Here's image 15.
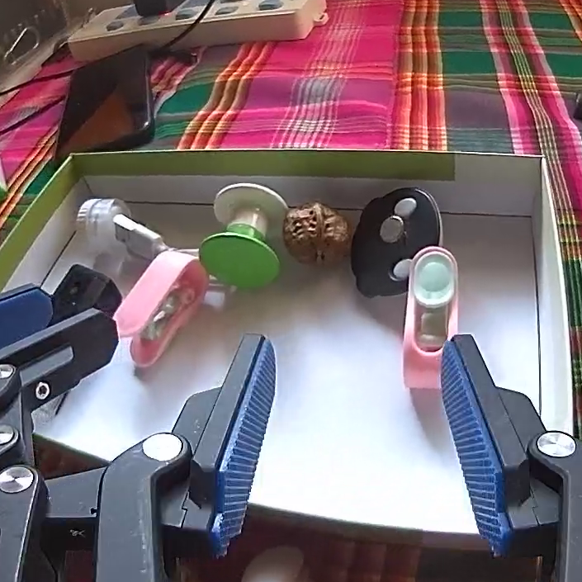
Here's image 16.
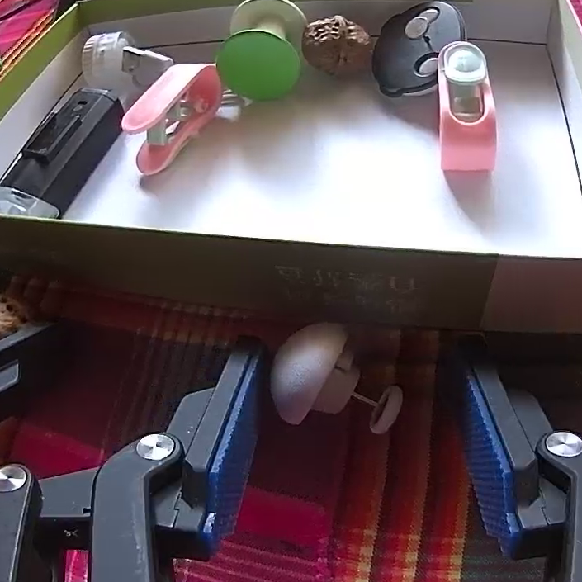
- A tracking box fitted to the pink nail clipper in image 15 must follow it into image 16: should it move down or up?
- up
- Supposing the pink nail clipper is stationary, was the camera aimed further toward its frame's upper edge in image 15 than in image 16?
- yes
